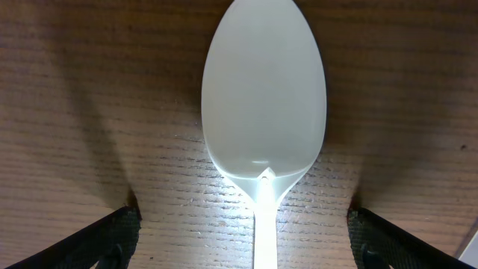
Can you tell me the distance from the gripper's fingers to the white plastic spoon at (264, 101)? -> 51mm
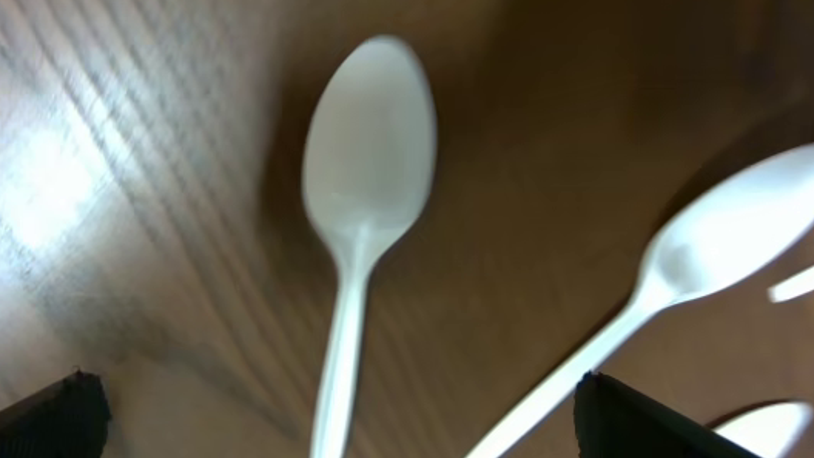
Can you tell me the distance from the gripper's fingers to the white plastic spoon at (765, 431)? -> 208mm
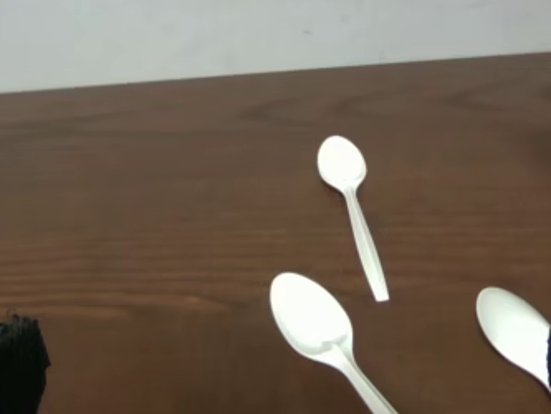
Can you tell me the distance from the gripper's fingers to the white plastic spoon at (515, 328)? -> 235mm
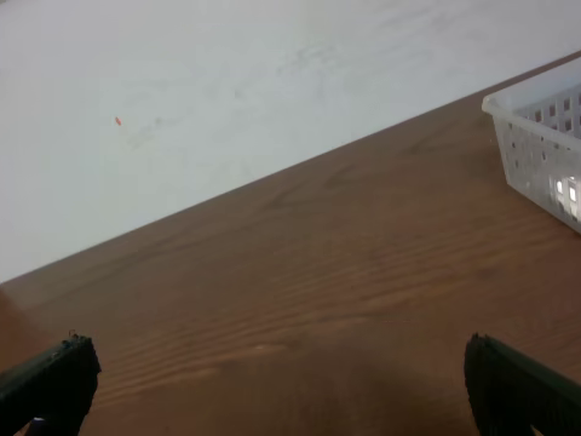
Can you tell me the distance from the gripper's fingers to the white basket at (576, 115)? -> 401mm
